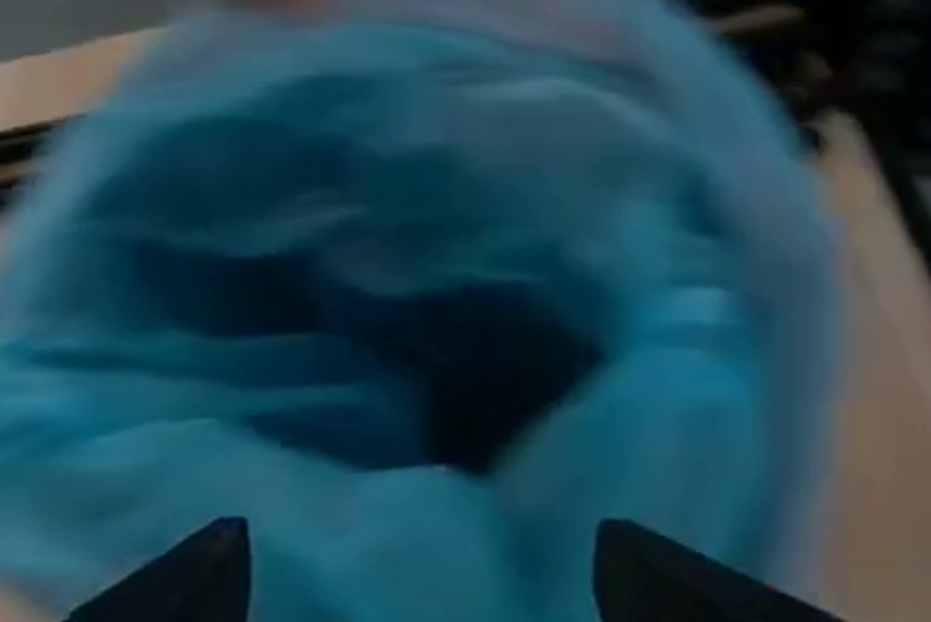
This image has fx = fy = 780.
From the wrist cam's point of view, where is the blue bag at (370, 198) relative to the gripper's aim, horizontally and vertically? I need it in cm. Just the number. Count right and up as positive. [-0.8, 3.5]
With 12 cm more along my pointing direction, would I still be short of the blue bag? (Y/N) Y
